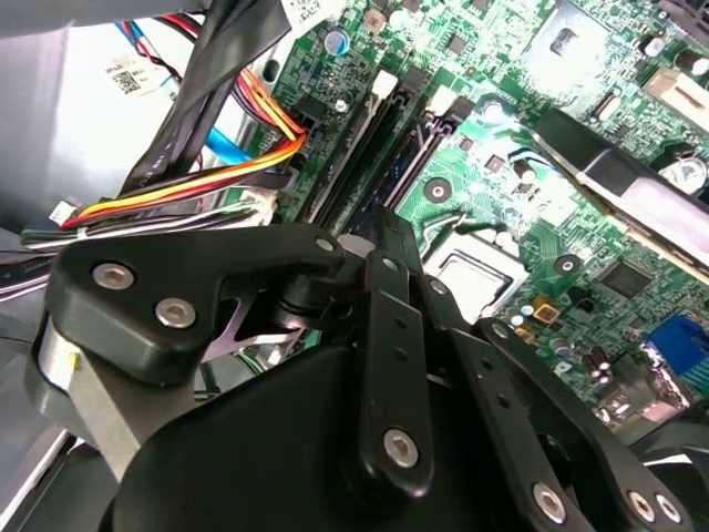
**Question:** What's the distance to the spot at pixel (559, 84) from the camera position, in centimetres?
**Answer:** 16.6 cm.

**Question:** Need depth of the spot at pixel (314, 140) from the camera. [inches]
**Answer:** 7.1 in.

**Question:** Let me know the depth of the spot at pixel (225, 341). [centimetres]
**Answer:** 9.7 cm.

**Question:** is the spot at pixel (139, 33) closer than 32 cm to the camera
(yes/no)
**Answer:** Yes.

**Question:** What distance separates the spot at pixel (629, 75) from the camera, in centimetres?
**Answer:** 16.3 cm.

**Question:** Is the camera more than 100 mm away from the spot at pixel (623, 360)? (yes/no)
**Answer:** Yes.

